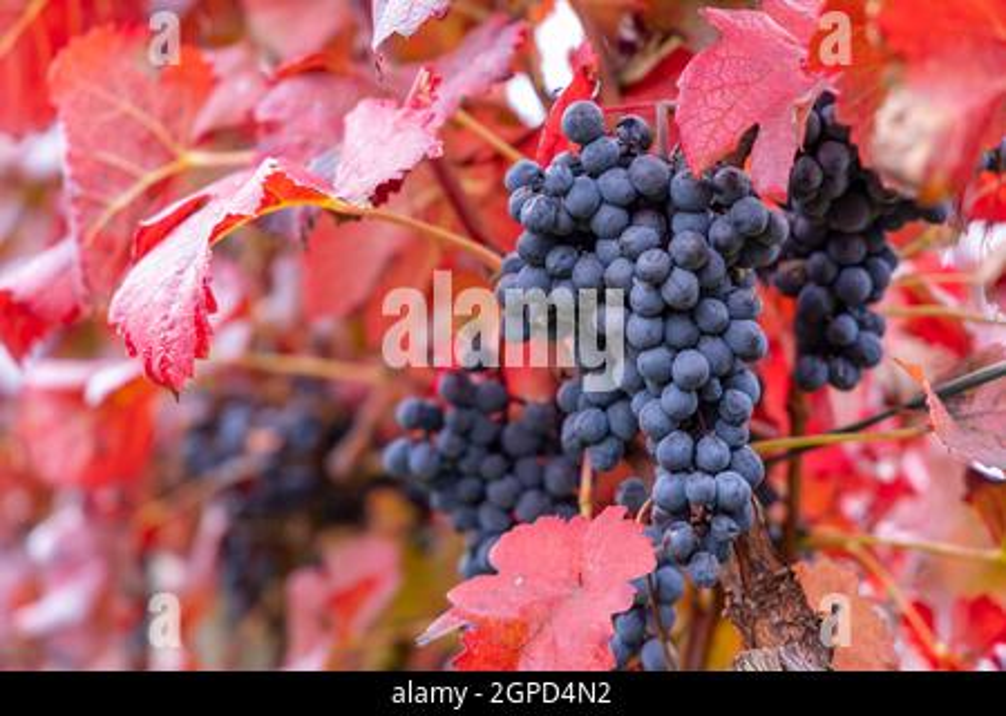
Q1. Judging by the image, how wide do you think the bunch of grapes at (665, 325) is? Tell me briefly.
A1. roughly 82 mm

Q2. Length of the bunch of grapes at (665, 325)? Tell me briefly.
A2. I'd guess 158 mm.

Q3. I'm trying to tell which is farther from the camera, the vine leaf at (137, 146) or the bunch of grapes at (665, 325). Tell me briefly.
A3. The vine leaf is the farther one.

